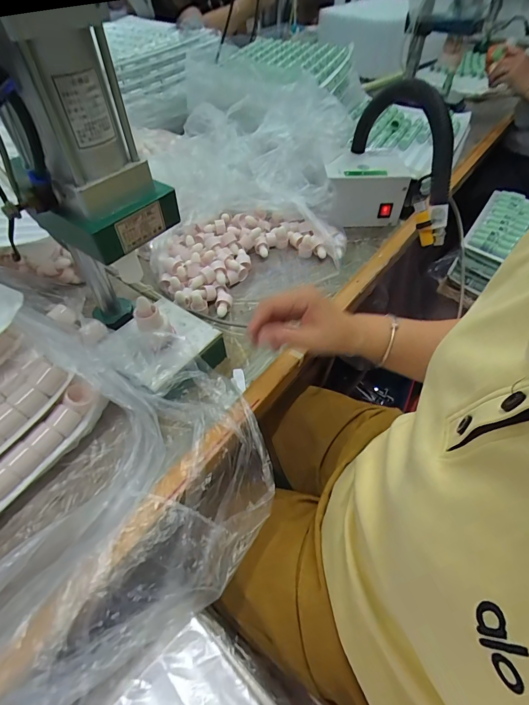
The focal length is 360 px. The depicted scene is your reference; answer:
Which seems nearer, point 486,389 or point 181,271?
point 486,389

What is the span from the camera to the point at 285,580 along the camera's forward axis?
1.396 ft

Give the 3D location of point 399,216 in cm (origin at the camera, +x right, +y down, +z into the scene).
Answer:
(27.6, -27.8, 73.6)

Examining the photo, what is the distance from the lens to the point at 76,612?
30.5 centimetres

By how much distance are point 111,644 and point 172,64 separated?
1.227 metres

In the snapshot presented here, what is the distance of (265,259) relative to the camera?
26.36 inches

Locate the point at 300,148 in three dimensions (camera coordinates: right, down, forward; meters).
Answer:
(0.071, -0.396, 0.700)

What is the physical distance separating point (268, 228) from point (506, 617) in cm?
66.5

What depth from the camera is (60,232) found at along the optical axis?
333 mm

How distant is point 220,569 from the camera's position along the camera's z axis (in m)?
0.379

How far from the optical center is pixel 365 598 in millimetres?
309

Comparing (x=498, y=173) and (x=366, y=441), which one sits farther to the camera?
(x=498, y=173)

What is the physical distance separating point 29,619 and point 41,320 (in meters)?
0.333

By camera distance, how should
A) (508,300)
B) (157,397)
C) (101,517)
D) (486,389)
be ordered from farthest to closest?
(157,397) > (101,517) > (508,300) > (486,389)

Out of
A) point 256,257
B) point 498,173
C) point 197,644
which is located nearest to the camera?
point 197,644

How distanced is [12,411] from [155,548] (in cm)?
20.4

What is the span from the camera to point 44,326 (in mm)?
457

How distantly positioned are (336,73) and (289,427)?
3.147 ft

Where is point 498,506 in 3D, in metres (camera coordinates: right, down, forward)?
(0.109, 0.072, 0.169)

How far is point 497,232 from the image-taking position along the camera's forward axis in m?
0.845

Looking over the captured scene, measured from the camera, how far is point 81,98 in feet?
0.839

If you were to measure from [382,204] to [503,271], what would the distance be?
1.629 ft

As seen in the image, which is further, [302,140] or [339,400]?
[302,140]
